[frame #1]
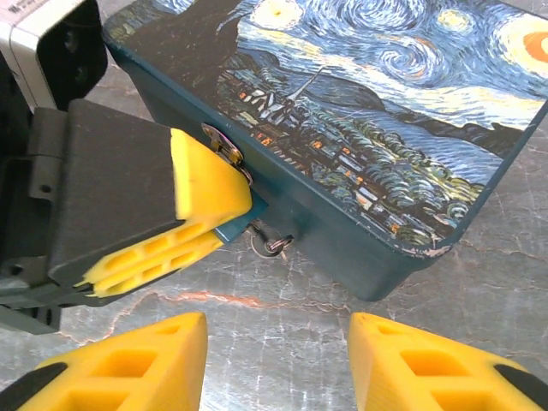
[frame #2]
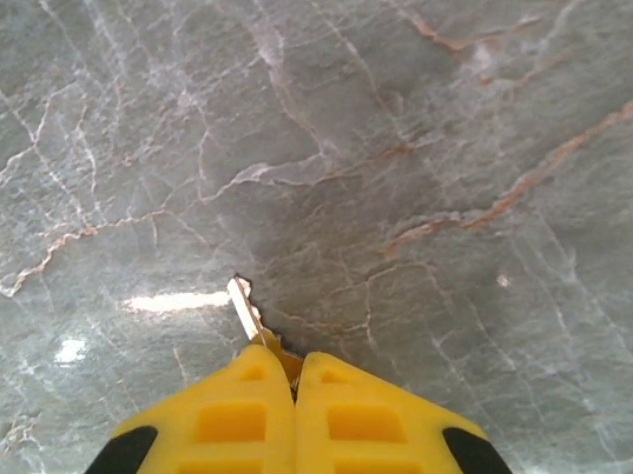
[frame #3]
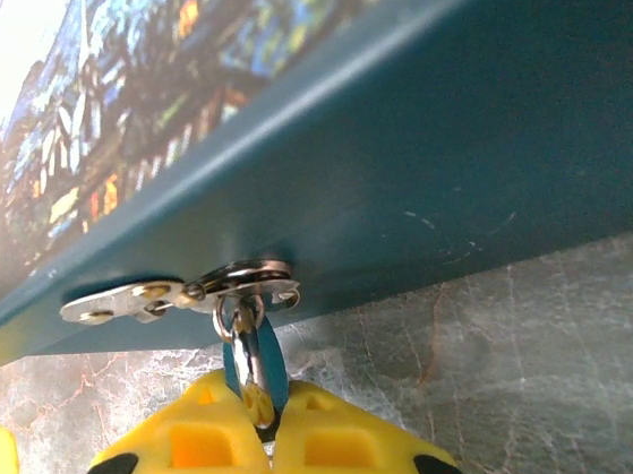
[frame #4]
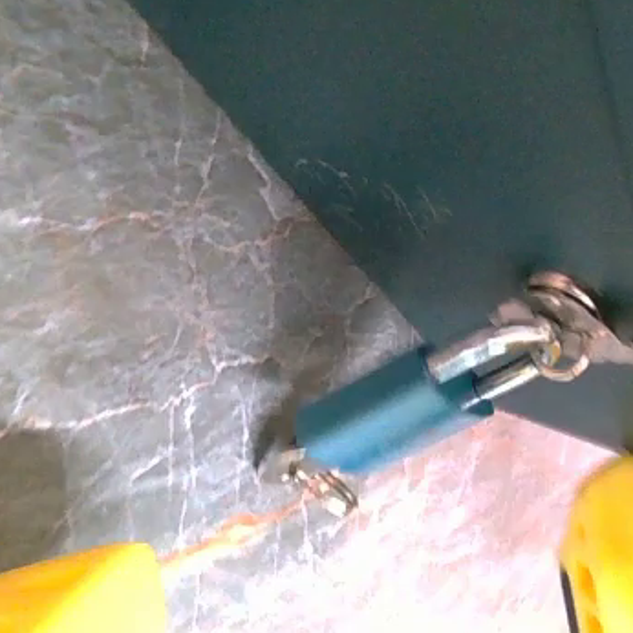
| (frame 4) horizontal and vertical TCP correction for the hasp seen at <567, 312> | Right 0.018 m, then up 0.030 m. |
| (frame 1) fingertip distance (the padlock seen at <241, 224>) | 0.053 m. |
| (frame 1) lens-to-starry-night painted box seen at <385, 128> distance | 0.123 m. |
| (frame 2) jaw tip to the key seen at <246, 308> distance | 0.018 m. |
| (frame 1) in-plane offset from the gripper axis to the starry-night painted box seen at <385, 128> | Right 0.039 m, then up 0.043 m. |
